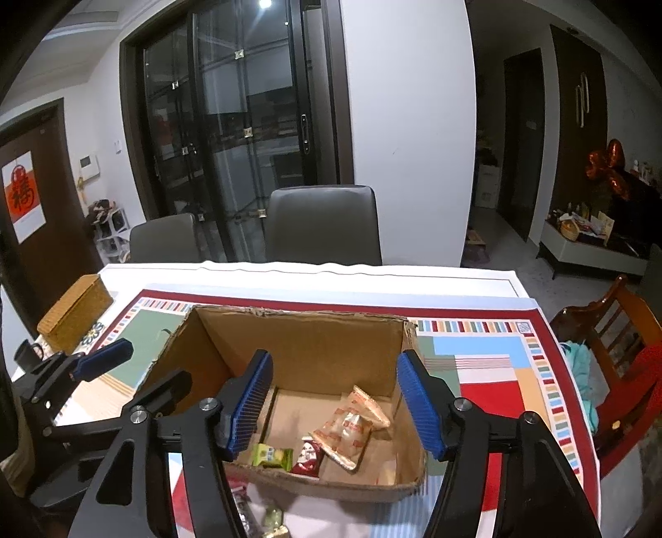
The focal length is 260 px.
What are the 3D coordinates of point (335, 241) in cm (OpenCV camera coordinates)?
(0.3, -14.0, 80.7)

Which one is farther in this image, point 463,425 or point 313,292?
point 313,292

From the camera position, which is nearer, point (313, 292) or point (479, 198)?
point (313, 292)

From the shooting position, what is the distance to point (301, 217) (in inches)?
32.11

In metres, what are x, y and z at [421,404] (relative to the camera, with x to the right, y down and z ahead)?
(0.032, 0.044, 0.084)

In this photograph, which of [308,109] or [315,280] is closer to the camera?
[315,280]

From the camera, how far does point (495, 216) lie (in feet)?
8.766

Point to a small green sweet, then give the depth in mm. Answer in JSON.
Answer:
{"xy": [271, 455], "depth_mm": 231}

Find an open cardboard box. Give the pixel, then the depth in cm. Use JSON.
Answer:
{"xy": [297, 317], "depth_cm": 23.8}

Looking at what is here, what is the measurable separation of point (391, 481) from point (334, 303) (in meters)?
0.328

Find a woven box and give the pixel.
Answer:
[77,315]

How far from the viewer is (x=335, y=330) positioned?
0.239 metres

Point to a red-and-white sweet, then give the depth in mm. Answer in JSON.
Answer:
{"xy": [308, 455], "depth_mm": 231}

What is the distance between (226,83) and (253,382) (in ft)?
5.265

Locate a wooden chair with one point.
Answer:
(612, 331)

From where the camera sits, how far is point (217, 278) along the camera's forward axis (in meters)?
0.586

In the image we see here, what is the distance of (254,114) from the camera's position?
44.13 inches

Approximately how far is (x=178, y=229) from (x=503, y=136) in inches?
134.42

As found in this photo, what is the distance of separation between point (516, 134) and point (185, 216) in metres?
3.295

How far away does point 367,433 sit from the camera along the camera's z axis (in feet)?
0.779

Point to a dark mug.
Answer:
[29,354]

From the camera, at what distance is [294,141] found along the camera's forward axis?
119.8 centimetres

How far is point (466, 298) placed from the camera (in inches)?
17.99
